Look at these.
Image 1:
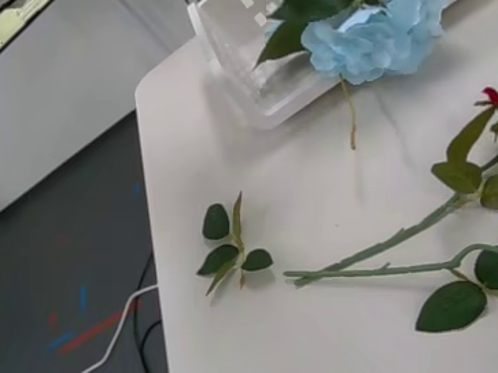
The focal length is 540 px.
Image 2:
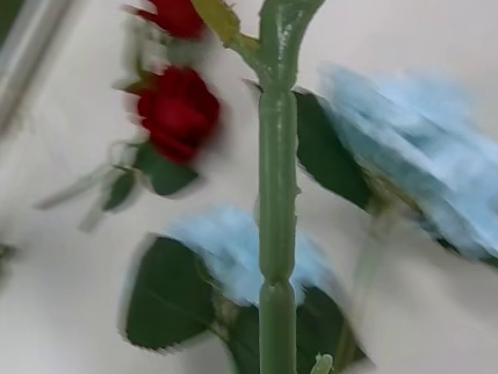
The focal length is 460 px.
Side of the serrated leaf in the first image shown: right.
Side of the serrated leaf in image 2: left.
